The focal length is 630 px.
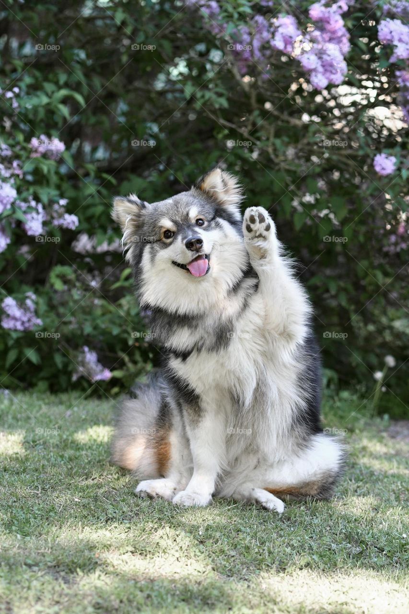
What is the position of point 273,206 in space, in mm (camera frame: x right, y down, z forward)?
(637, -928, 5863)

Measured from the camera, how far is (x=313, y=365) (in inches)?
137

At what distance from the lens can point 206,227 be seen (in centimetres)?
333

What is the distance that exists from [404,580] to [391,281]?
13.5ft

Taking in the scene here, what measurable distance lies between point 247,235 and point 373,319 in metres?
3.96

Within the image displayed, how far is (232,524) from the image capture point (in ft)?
9.32

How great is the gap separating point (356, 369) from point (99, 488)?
12.5 ft

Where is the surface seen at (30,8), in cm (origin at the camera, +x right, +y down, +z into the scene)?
(-156, -268, 568)

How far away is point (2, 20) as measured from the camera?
6191 mm

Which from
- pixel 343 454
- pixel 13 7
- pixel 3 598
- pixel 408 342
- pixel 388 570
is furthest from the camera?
pixel 408 342

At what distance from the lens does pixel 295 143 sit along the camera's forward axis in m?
5.53

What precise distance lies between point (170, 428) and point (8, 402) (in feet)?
7.15

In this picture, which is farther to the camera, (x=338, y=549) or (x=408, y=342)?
(x=408, y=342)

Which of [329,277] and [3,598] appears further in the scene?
[329,277]

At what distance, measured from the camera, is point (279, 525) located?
9.47 feet

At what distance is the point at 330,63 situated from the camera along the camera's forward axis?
4.54m

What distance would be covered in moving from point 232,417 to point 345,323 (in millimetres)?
3541

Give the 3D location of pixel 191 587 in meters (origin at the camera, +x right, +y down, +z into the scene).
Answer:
(-0.05, 0.97, 2.18)

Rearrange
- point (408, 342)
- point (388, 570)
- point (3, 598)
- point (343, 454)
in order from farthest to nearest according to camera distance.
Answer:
point (408, 342), point (343, 454), point (388, 570), point (3, 598)

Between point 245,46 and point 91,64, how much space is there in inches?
72.3

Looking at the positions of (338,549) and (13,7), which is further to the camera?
(13,7)

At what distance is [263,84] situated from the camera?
548cm

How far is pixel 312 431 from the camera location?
345 centimetres
